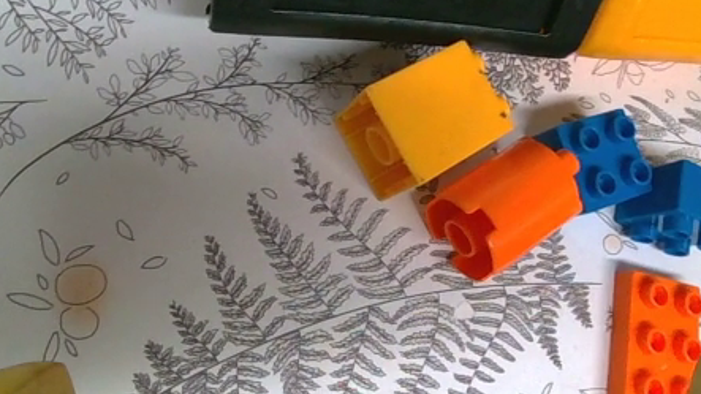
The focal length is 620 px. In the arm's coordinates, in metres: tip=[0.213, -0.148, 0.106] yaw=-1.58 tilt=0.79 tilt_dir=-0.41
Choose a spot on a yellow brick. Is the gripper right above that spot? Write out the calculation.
Yellow brick: pixel (436, 113)
Going straight down, the gripper lands at: (260, 358)
Offset right in the picture ≈ 0.042 m
Offset up in the picture ≈ 0.068 m
Picture right, in the arm's axes = (cos(yaw), sin(yaw)) = (cos(-1.58), sin(-1.58)) = (-0.009, -1.000)
Picture up, in the arm's axes = (-sin(yaw), cos(yaw)) = (1.000, -0.009)
Move = offset right × picture right + offset up × picture up = 0.042 × (-0.009, -1.000) + 0.068 × (1.000, -0.009) = (0.068, -0.043) m
Goal = tip + move = (0.213, -0.148) + (0.068, -0.043) = (0.281, -0.191) m
Length of the move = √(0.068² + (-0.043)²) = 0.080 m
Lined up (within 0.02 m)? 0.080 ≥ 0.02, so no
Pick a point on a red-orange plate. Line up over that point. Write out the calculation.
Red-orange plate: pixel (653, 366)
Going straight down, the gripper lands at: (260, 358)
Offset right in the picture ≈ 0.135 m
Offset up in the picture ≈ -0.007 m
Picture right, in the arm's axes = (cos(yaw), sin(yaw)) = (cos(-1.58), sin(-1.58)) = (-0.009, -1.000)
Picture up, in the arm's axes = (-sin(yaw), cos(yaw)) = (1.000, -0.009)
Move = offset right × picture right + offset up × picture up = 0.135 × (-0.009, -1.000) + (-0.007) × (1.000, -0.009) = (-0.008, -0.135) m
Goal = tip + move = (0.213, -0.148) + (-0.008, -0.135) = (0.205, -0.283) m
Length of the move = √((-0.008)² + (-0.135)²) = 0.135 m
Lined up before moving (within 0.02 m)? 0.135 ≥ 0.02, so no
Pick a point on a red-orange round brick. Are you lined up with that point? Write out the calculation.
Red-orange round brick: pixel (507, 208)
Going straight down, the gripper lands at: (260, 358)
Offset right in the picture ≈ 0.066 m
Offset up in the picture ≈ 0.042 m
Picture right, in the arm's axes = (cos(yaw), sin(yaw)) = (cos(-1.58), sin(-1.58)) = (-0.009, -1.000)
Picture up, in the arm's axes = (-sin(yaw), cos(yaw)) = (1.000, -0.009)
Move = offset right × picture right + offset up × picture up = 0.066 × (-0.009, -1.000) + 0.042 × (1.000, -0.009) = (0.041, -0.066) m
Goal = tip + move = (0.213, -0.148) + (0.041, -0.066) = (0.254, -0.214) m
Length of the move = √(0.041² + (-0.066)²) = 0.078 m
Lined up (within 0.02 m)? 0.078 ≥ 0.02, so no
